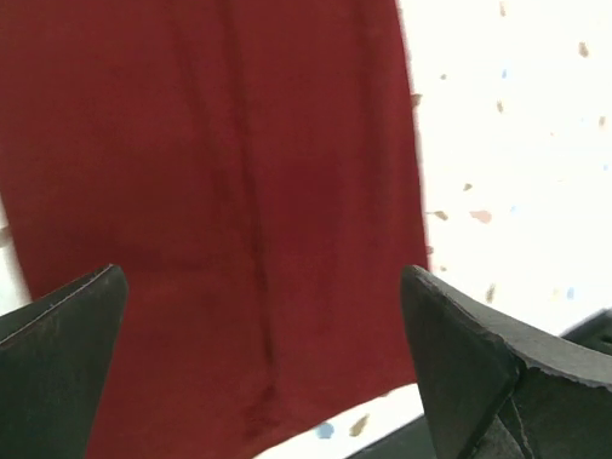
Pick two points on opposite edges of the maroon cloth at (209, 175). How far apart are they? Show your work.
Actual size ≈ 23.5 cm
Edge pixels: (3, 200), (413, 151)
Apparent size = √((413 - 3)² + (200 - 151)²) = 413 px
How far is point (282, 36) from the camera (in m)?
0.264
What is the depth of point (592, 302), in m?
0.410
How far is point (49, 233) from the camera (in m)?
0.220
